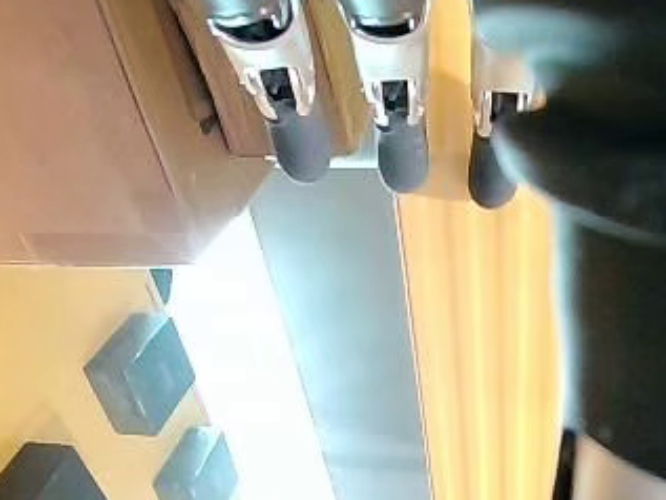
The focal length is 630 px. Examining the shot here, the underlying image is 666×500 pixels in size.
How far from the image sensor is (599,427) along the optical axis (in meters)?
0.060

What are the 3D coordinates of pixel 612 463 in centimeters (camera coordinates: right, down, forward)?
(2.8, 2.2, 5.9)

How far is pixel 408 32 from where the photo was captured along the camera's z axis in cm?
13.7

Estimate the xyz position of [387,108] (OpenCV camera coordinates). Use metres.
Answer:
(0.014, -0.034, 0.156)

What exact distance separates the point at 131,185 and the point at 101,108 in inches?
1.73

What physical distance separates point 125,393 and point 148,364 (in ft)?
0.150

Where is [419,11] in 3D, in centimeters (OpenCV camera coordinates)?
(1.8, -4.8, 13.1)

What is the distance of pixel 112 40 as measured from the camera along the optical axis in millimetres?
329

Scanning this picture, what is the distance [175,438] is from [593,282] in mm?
940

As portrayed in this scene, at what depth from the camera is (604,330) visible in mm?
58

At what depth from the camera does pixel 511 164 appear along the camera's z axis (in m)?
0.068

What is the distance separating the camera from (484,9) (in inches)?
2.57

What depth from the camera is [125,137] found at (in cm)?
35.8

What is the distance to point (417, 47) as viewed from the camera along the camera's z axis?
14.3 centimetres

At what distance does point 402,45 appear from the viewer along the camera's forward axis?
0.140m
